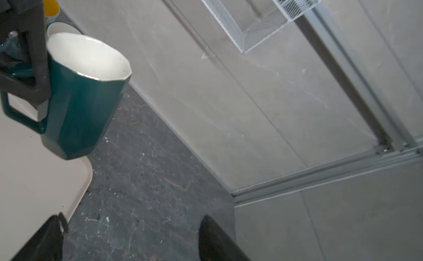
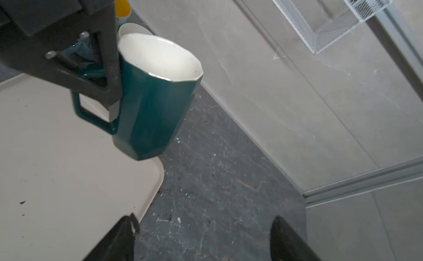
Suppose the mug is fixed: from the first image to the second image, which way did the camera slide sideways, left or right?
left

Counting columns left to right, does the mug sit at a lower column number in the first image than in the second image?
yes

